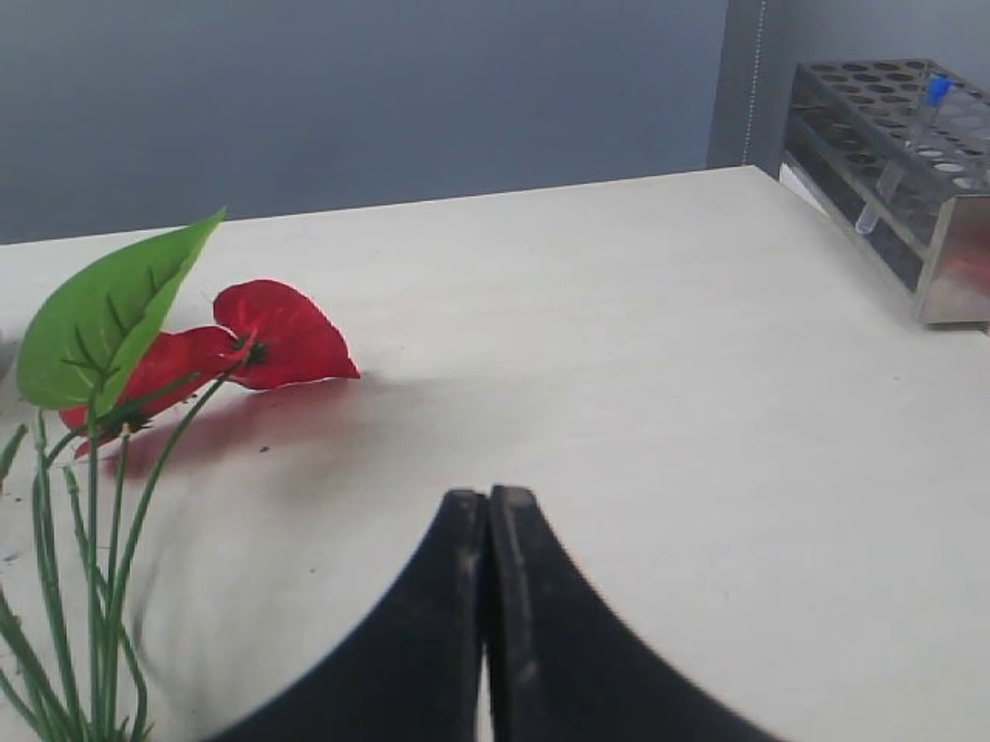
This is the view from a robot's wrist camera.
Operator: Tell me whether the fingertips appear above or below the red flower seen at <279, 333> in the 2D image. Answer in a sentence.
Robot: In the 2D image, the fingertips are below the red flower seen at <279, 333>.
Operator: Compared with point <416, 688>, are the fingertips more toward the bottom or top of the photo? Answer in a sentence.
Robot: The fingertips are closer to the top edge than point <416, 688>.
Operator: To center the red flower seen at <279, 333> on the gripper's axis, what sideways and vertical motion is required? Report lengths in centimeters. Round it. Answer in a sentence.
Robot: To line the gripper up with the red flower seen at <279, 333> in its own frame, it should move 11 cm to the left and 6 cm down.
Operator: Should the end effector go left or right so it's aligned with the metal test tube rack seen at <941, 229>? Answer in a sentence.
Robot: Relative to my fingers, the metal test tube rack seen at <941, 229> is on my right.
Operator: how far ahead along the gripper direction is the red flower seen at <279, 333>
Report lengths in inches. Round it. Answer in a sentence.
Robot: The axial distance from the jaws to the red flower seen at <279, 333> is 11 in.
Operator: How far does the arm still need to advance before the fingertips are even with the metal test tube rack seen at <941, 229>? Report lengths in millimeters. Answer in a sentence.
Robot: In the gripper's forward direction, the gap from the tips to the metal test tube rack seen at <941, 229> measures 349 mm.
